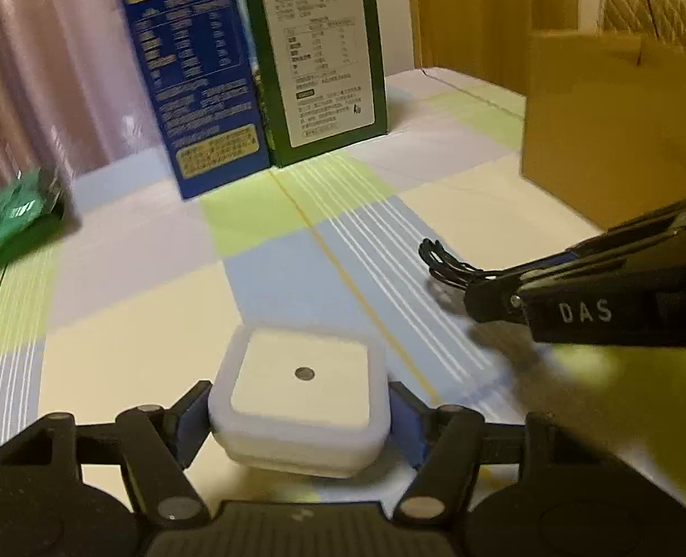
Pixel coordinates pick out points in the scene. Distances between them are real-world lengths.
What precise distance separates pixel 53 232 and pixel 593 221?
19.44 inches

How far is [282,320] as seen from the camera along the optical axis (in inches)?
9.51

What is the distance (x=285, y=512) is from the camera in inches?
2.31

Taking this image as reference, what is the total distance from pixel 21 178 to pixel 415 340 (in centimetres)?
43.7

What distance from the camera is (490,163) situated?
35.7 centimetres

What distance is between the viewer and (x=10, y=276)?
0.988 feet

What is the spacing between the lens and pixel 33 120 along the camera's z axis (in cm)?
91.5

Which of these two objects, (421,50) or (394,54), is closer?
(421,50)

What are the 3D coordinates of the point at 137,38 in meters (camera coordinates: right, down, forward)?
(-0.152, -0.187, 0.251)

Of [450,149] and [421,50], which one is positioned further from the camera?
[421,50]

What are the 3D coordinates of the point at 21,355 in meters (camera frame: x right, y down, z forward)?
(-0.230, 0.055, 0.230)

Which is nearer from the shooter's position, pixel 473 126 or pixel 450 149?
pixel 450 149

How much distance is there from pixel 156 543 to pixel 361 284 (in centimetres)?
21.7

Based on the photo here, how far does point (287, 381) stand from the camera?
0.131 metres

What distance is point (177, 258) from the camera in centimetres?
29.3

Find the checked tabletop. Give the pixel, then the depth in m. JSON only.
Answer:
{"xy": [138, 295], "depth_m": 0.266}

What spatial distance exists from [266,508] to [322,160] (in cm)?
35.9

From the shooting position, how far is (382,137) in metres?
0.412
